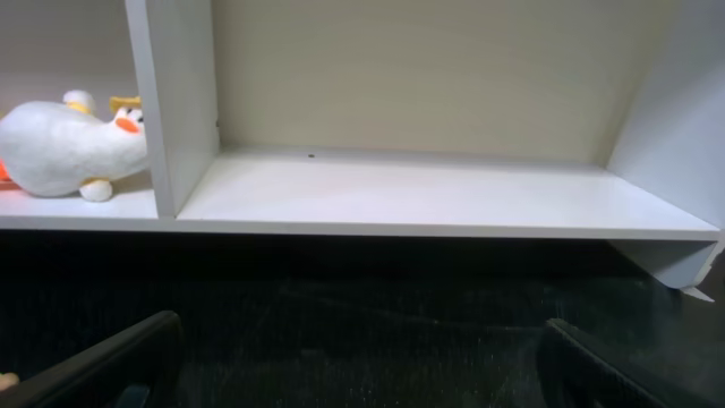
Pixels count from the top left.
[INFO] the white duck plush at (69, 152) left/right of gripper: Left
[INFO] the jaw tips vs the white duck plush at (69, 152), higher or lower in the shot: Lower
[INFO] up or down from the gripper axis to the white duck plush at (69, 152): Down
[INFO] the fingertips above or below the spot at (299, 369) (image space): Above
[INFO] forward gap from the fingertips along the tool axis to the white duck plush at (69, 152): 19.5 centimetres
